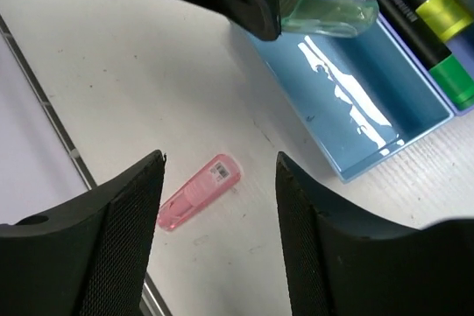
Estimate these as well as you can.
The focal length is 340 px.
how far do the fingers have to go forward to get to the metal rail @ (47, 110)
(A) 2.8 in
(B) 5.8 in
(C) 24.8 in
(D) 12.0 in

B

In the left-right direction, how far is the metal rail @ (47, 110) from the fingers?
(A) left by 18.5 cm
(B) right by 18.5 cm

A

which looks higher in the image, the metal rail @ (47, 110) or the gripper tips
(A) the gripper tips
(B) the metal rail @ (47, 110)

B

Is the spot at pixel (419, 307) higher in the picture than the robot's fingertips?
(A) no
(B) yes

A

